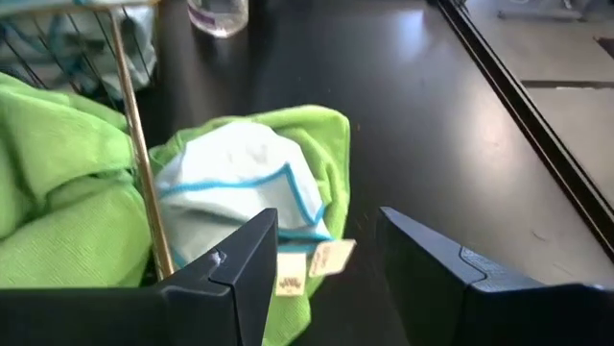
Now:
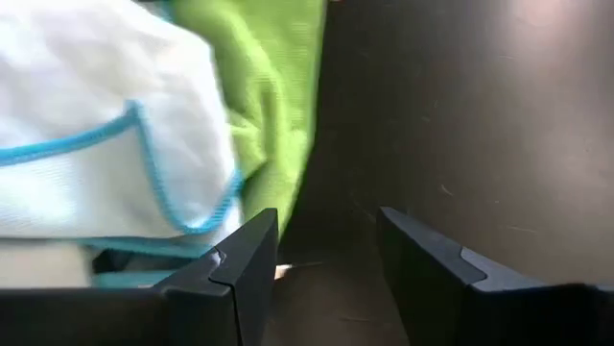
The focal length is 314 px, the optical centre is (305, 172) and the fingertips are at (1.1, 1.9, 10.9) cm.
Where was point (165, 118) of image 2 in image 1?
[296, 171]
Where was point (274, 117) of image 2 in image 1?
[333, 181]
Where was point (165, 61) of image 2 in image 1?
[286, 151]
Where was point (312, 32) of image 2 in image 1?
[344, 144]
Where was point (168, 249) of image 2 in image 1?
[300, 234]
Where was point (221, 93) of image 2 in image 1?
[309, 169]
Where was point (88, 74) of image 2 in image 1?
[254, 156]
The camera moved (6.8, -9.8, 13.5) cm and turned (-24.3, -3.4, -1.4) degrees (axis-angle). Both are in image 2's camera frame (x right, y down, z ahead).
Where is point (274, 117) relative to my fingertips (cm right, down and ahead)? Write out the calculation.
In image 1: (333, 181)
Lens distortion: small
Corrected for the turn = (333, 181) rotated by (24.3, 3.4, 1.4) degrees = (357, 41)
Shift in x = 357 − 274 = 83 px
Pixels from centre = 357 − 305 = 52 px
Depth = (focal length × move right − pixels from centre × move ahead) ÷ shift = (314 × 6.8 − 52 × 13.5) ÷ 83 = (2135.2 − 702) ÷ 83 = 1433.2 ÷ 83 = 17.3 cm
Right of the camera = (x − centre x) × depth ÷ focal length = (274 − 305) × 17.3 ÷ 314 = -1.7 cm
Down from the camera = (y − centre y) × depth ÷ focal length = (117 − 172) × 17.3 ÷ 314 = -3.0 cm
Offset = (right, down, depth) − fingertips = (-1.7, -3.0, 17.3) − (1.1, 1.9, 10.9) = (-2.8, -4.9, 6.4) cm
If I closed now, would that point be between the fingertips? no
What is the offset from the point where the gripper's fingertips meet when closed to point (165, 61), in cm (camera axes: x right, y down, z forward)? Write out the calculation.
In image 1: (286, 151)
Lens distortion: small
Corrected for the turn = (286, 151) rotated by (24.3, 3.4, 1.4) degrees = (306, 4)
Shift in x = 306 − 165 = 141 px
Pixels from centre = 306 − 305 = 1 px
Depth = (focal length × move right − pixels from centre × move ahead) ÷ shift = (314 × 6.8 − 1 × 13.5) ÷ 141 = (2135.2 − 13.5) ÷ 141 = 2121.7 ÷ 141 = 15.0 cm
Right of the camera = (x − centre x) × depth ÷ focal length = (165 − 305) × 15.0 ÷ 314 = -6.7 cm
Down from the camera = (y − centre y) × depth ÷ focal length = (61 − 172) × 15.0 ÷ 314 = -5.3 cm
Offset = (right, down, depth) − fingertips = (-6.7, -5.3, 15.0) − (1.1, 1.9, 10.9) = (-7.8, -7.2, 4.1) cm
If I closed now, would that point be between the fingertips? no
